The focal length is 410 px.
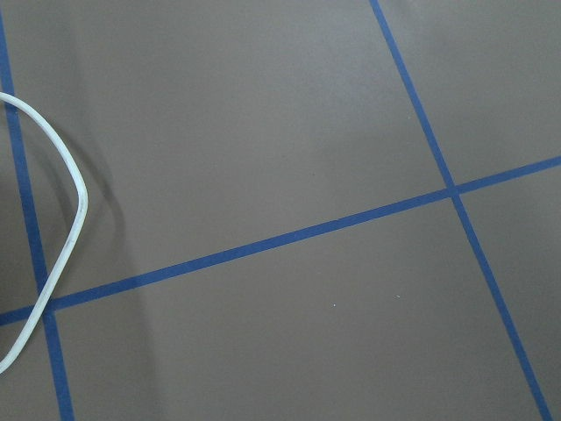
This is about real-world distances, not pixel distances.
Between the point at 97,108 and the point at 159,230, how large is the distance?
0.449 feet

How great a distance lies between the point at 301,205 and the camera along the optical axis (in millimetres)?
405

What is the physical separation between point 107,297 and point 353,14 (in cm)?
40.1

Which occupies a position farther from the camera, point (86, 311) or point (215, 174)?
point (215, 174)

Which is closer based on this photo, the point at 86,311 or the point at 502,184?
the point at 86,311

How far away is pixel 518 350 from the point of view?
40.1 cm

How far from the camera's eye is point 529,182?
449mm

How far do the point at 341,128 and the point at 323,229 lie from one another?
11.2 centimetres

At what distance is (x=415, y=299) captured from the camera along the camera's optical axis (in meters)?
0.399

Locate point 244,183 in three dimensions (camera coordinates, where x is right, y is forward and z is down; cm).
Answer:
(-3.6, 40.2, -2.8)

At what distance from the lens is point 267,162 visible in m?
0.411

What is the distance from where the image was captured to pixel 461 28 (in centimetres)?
48.7

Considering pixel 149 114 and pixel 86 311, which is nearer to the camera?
pixel 86 311

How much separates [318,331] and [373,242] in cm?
10.4

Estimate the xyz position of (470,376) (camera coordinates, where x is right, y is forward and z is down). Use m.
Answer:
(0.181, 0.388, 0.157)

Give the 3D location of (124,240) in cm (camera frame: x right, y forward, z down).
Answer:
(-14.2, 37.2, 2.6)

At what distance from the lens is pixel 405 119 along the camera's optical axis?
44.6 cm

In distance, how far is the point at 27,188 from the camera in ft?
1.217

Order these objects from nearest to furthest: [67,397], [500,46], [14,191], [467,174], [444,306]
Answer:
[67,397]
[14,191]
[444,306]
[467,174]
[500,46]

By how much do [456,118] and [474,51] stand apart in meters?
0.096

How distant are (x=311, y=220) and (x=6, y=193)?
28.2cm

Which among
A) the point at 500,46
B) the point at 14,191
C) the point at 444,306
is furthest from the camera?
the point at 500,46

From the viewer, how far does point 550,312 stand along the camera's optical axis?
0.415 metres
